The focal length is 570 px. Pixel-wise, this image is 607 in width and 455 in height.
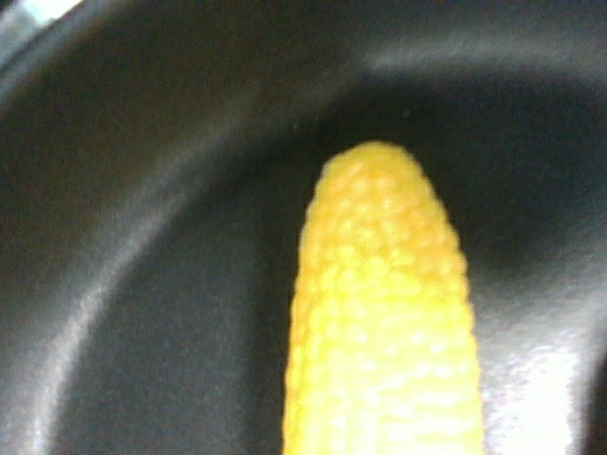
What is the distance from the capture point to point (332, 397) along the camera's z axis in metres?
0.095

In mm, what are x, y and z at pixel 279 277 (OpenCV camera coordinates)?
(-5, 10, 121)

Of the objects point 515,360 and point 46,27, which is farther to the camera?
point 515,360

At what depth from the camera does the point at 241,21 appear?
0.324ft

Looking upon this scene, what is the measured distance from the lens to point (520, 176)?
119mm

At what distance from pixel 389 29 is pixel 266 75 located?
2.5 centimetres

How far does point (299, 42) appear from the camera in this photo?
10.7cm

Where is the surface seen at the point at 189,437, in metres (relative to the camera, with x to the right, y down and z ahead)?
(-0.024, 0.044, 0.122)

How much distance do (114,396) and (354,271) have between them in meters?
0.062

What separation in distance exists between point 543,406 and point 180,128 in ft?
0.303

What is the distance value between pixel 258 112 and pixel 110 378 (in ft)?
0.209

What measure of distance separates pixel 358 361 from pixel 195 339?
0.042 metres

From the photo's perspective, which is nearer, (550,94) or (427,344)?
(427,344)

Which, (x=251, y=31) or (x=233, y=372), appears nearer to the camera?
(x=251, y=31)

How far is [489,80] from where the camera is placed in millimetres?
116

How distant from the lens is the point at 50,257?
0.372ft

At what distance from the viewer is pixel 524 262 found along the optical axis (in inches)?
4.70

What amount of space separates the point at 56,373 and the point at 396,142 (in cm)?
8.5

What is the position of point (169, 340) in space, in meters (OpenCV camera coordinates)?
(-0.029, 0.024, 0.122)

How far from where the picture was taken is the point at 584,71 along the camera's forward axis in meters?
0.113

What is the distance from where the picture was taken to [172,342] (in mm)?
122
